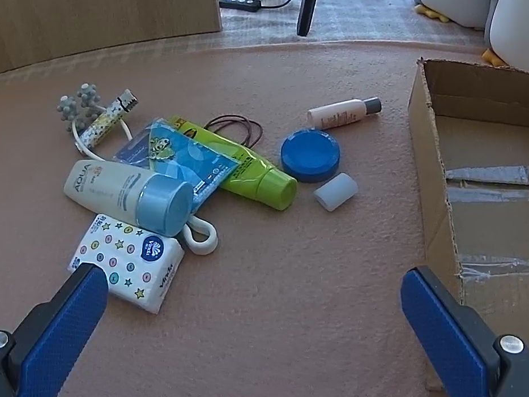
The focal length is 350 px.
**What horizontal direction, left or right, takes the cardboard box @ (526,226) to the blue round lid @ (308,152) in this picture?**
Left

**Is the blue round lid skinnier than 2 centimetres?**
No

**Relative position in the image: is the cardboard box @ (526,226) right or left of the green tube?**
Right

